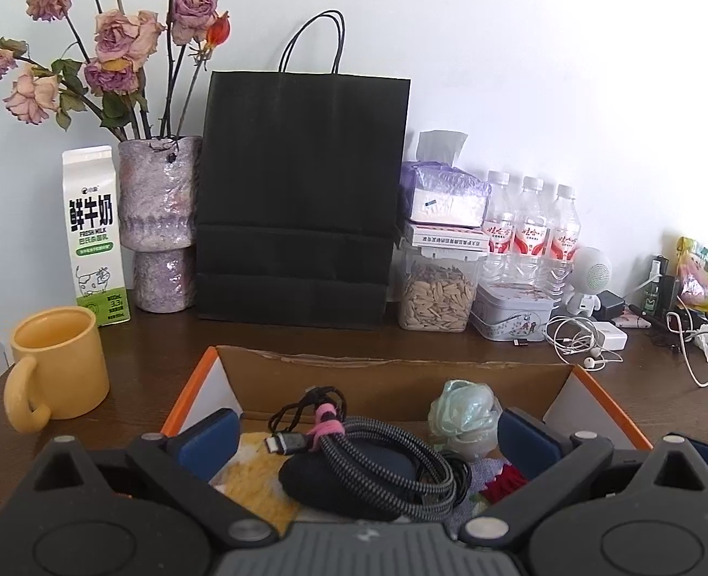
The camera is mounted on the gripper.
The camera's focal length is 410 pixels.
1. Compute the depth difference, the tin at pixel (513, 308) minus the milk carton at pixel (95, 237). Give it in centimetres.
Something like 9.3 cm.
2. How far off is the black paper bag at pixel (302, 194) from whoever took this picture, in centimetres?
It's roughly 49.1 cm from the lens.
3. I want the depth gap: how far behind the dark pouch at pixel (318, 484) is the yellow mug at pixel (60, 368), in centimetres?
I'd say 9.4 cm.
4. Figure out whether the point at (562, 369) or the point at (611, 3) is nearer the camera.
Closer: the point at (562, 369)
5. Would you say the seed jar at pixel (440, 292) is behind the orange-rimmed cardboard box at pixel (394, 379), depth-wise, from the camera's view?
Yes.
6. Work out whether the point at (251, 87) or the point at (584, 493) is the more distant one.
The point at (251, 87), by depth.
